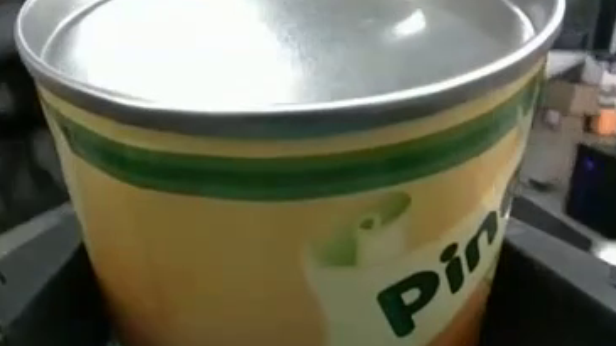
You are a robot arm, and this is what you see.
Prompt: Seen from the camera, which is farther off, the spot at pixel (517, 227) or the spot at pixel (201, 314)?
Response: spot at pixel (517, 227)

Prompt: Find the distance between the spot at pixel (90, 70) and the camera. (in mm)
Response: 72

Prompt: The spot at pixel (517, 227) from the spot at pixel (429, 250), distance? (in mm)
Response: 30

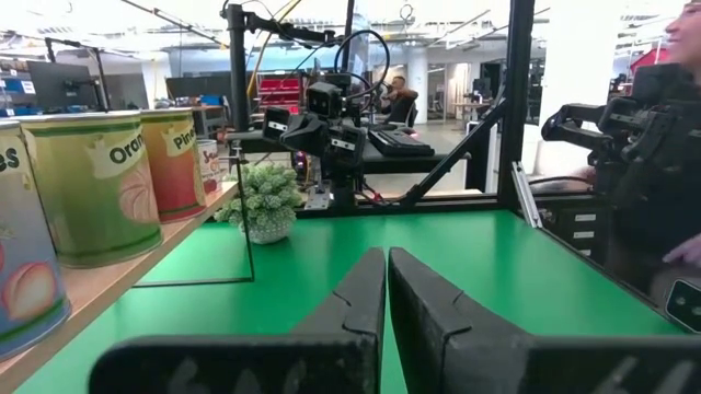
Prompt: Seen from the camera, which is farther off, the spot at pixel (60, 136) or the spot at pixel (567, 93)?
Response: spot at pixel (567, 93)

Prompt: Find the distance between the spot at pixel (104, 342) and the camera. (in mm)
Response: 397

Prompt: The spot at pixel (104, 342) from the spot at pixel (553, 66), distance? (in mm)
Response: 4128

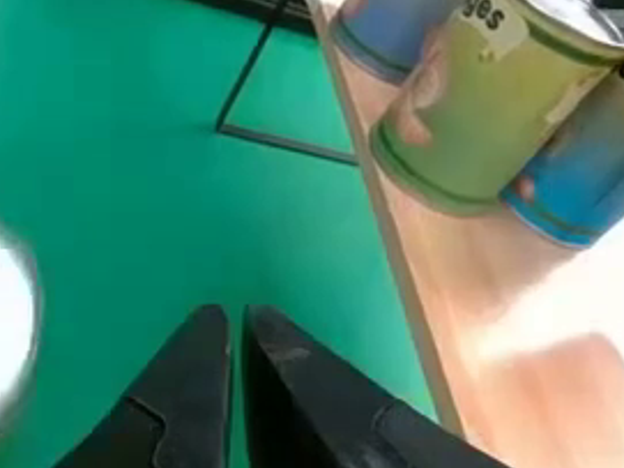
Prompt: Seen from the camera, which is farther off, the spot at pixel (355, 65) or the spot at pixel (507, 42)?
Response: spot at pixel (355, 65)

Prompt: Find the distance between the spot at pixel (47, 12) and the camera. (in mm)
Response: 582

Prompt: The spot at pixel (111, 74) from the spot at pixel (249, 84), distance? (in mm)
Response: 128

